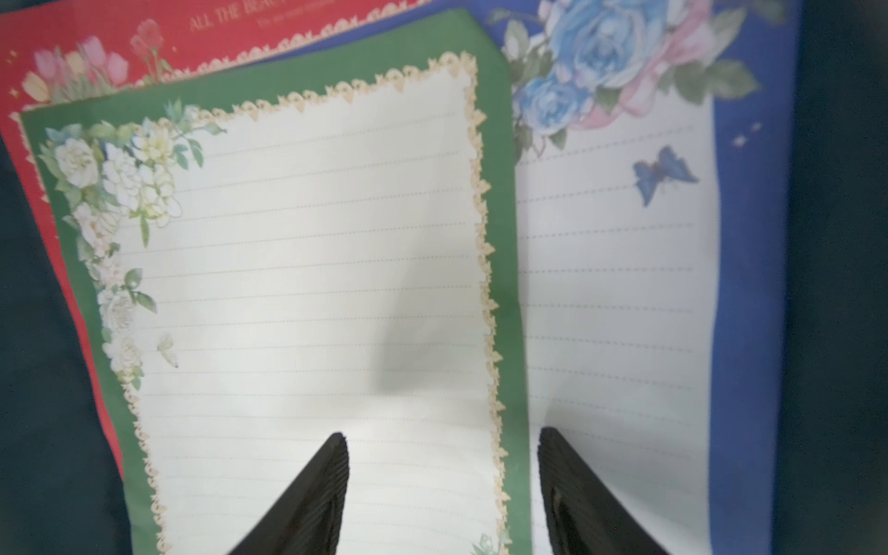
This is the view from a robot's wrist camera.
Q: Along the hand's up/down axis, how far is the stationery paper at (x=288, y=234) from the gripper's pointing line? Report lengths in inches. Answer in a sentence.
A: From the hand camera's perspective, the stationery paper at (x=288, y=234) is offset from the gripper centerline by 2.1 inches up.
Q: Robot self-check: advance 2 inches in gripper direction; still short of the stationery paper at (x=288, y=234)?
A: No.
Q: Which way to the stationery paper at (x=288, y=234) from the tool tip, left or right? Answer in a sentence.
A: For alignment with the stationery paper at (x=288, y=234), the direction of travel is left.
